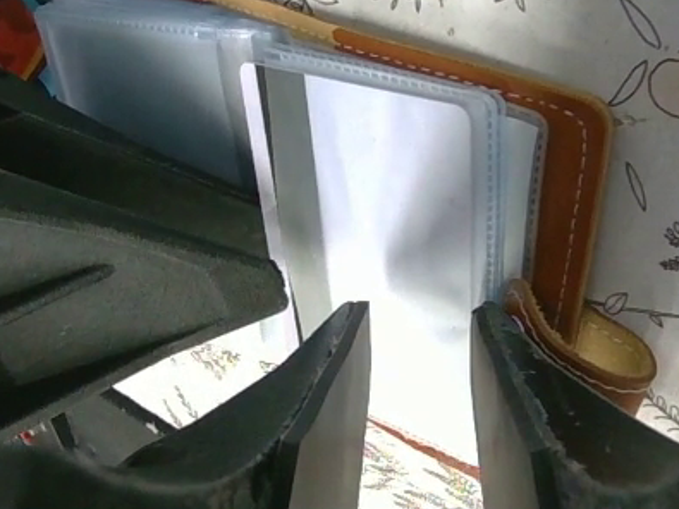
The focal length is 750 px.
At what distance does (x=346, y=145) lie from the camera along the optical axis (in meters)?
0.149

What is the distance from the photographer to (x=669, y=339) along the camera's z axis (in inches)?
4.99

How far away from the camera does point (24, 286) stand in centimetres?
15.8

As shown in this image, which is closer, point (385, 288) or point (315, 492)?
point (315, 492)

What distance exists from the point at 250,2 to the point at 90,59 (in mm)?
50

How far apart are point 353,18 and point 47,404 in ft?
0.339

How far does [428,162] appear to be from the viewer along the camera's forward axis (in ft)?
0.448

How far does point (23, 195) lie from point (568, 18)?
0.106 m

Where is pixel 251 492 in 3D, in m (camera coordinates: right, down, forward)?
(-0.007, 0.018, 0.059)

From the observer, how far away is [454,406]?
0.168 m

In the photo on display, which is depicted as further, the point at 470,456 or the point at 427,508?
the point at 427,508

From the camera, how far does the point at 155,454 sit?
78 millimetres

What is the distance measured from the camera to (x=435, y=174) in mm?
137

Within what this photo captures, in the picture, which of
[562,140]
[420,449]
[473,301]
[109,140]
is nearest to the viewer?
[562,140]

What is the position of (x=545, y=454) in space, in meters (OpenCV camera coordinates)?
(0.020, 0.020, 0.071)

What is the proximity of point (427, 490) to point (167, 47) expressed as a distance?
13.4 cm

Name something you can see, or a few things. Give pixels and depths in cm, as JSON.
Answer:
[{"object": "grey card strip", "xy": [291, 150], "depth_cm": 16.0}, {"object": "whitish card", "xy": [409, 202], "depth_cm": 14.5}]

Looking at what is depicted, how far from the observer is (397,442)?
20.6cm
